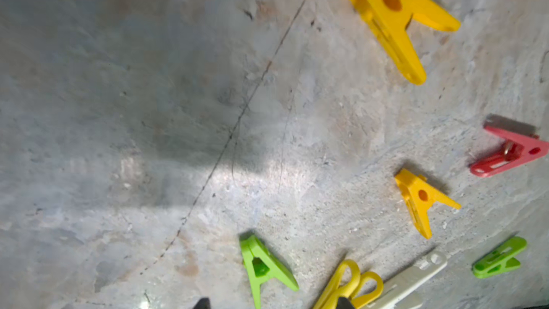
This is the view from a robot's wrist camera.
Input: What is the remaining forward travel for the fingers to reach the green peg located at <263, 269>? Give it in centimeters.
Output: 4.4
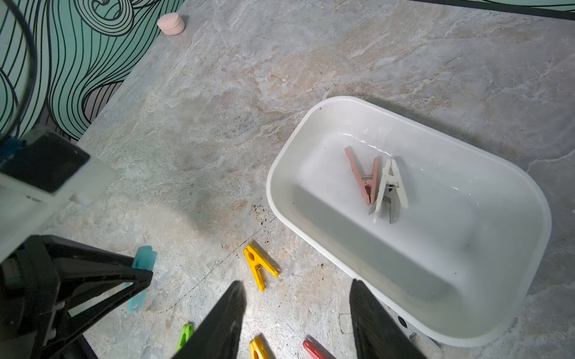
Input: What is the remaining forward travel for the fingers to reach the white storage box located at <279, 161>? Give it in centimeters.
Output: 16.3
